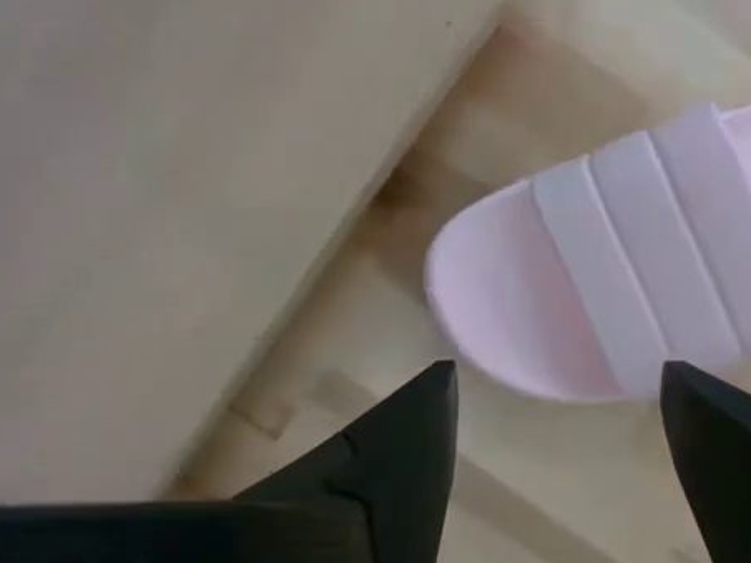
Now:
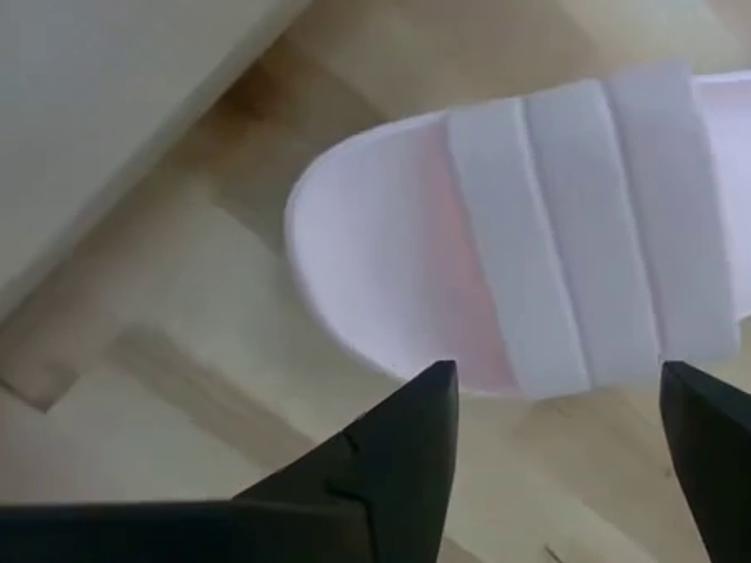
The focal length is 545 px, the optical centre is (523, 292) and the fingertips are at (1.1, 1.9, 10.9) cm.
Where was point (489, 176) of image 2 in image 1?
[572, 217]
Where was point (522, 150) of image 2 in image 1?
[593, 196]
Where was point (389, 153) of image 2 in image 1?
[494, 215]
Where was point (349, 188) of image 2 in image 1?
[471, 247]
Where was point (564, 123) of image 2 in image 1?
[621, 168]
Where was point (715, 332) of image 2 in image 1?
out of view
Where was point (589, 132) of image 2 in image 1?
[643, 172]
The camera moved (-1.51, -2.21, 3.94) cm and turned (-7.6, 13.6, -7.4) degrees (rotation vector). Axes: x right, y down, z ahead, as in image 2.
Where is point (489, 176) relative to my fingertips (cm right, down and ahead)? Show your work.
Match in image 1: (572, 217)
Lens distortion: small
With the camera's turn undone = (572, 217) rotated by (7.6, -13.6, 7.4) degrees = (456, 140)
Parallax in y = 140 − 176 = -36 px
Pixels from centre = 140 − 292 = -152 px
Depth = (focal length × move down − pixels from centre × move ahead) / parallax = (545 × (-2.21) − (-152) × 3.94) / (-36) = (-1204.45 − (-598.88)) / (-36) = -605.57 / (-36) = 16.8 cm
Right of the camera = (x − centre x) × depth / focal length = (489 − 523) × 16.8 / 545 = -1.0 cm
Down from the camera = (y − centre y) × depth / focal length = (176 − 292) × 16.8 / 545 = -3.6 cm
From the fingertips = (right, down, depth) − fingertips = (-1.0, -3.6, 16.8) − (1.1, 1.9, 10.9) = (-2.1, -5.5, 5.9) cm
Is that point where the fingertips would close? no
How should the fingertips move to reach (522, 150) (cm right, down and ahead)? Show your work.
Match in image 1: (593, 196)
Lens distortion: small
With the camera's turn undone = (593, 196) rotated by (7.6, -13.6, 7.4) degrees = (480, 122)
Parallax in x = 480 − 522 = -42 px
Pixels from centre = 480 − 523 = -43 px
Depth = (focal length × move right − pixels from centre × move ahead) / parallax = (545 × (-1.51) − (-43) × 3.94) / (-42) = (-822.95 − (-169.42)) / (-42) = -653.53 / (-42) = 15.6 cm
Right of the camera = (x − centre x) × depth / focal length = (522 − 523) × 15.6 / 545 = 0.0 cm
Down from the camera = (y − centre y) × depth / focal length = (150 − 292) × 15.6 / 545 = -4.1 cm
From the fingertips = (right, down, depth) − fingertips = (0.0, -4.1, 15.6) − (1.1, 1.9, 10.9) = (-1.1, -6.0, 4.7) cm
Is that point where the fingertips would close? no
